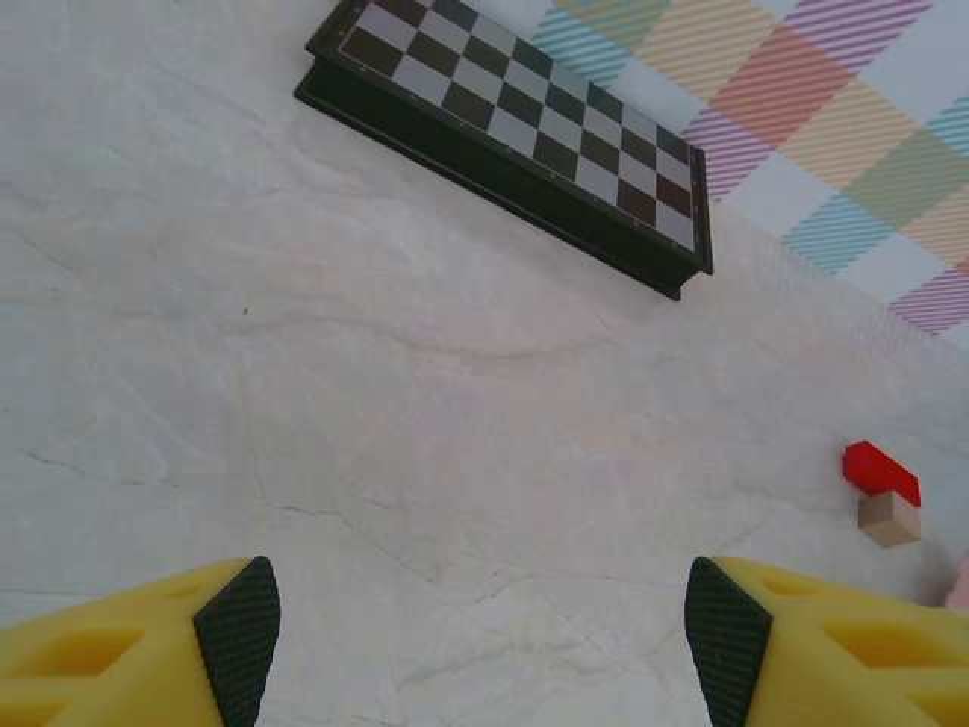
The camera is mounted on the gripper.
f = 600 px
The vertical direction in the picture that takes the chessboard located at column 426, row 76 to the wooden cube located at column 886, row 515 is down.
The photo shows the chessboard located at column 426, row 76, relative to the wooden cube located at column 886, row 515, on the left.
